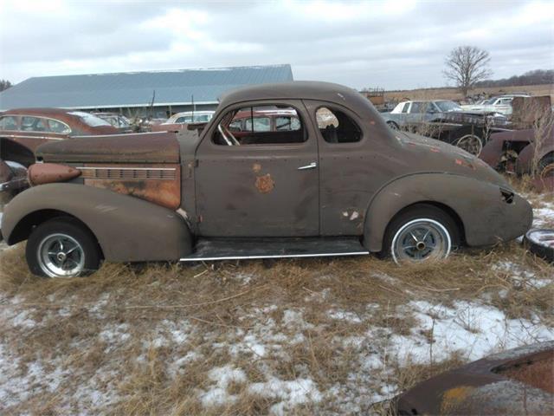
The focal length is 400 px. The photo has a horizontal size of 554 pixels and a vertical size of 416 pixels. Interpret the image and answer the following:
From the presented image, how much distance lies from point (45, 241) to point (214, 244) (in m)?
1.65

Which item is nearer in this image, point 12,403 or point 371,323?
point 12,403

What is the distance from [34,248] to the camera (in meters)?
3.97

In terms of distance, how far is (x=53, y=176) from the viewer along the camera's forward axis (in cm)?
416

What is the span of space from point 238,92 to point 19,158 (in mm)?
7683

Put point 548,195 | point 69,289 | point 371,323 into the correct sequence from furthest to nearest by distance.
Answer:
point 548,195 → point 69,289 → point 371,323

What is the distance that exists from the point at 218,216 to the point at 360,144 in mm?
1570

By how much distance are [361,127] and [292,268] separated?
1.54 meters

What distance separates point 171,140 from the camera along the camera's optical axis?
4.18m

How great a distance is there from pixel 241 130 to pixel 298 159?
5.04 ft

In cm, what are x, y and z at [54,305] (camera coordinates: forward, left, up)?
(356, 196, -86)

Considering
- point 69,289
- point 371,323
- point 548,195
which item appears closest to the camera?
point 371,323

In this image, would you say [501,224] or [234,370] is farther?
[501,224]

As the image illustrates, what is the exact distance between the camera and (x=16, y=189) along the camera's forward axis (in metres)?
7.27

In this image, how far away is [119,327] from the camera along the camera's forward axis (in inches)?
128

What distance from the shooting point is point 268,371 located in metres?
2.67

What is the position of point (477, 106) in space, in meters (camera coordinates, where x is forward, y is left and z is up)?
(26.05, -12.90, 6.55)

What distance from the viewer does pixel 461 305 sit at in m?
3.41

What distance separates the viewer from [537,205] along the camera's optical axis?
614 centimetres

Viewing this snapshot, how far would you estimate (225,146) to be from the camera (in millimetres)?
3959

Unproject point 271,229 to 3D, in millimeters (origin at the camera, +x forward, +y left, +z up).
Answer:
(4059, 56, -213)

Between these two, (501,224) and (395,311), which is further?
(501,224)

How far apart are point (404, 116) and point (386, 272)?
1356cm
